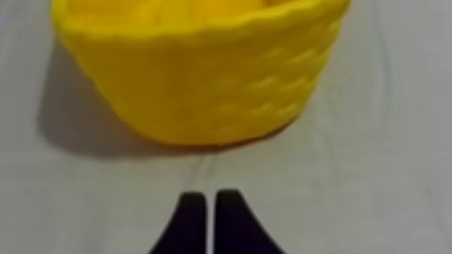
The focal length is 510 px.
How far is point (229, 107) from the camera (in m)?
0.324
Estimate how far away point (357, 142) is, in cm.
36.2
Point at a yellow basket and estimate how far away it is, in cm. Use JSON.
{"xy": [208, 74], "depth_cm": 29.6}
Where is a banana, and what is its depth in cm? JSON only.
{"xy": [201, 0], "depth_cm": 48.2}
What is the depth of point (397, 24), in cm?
45.2
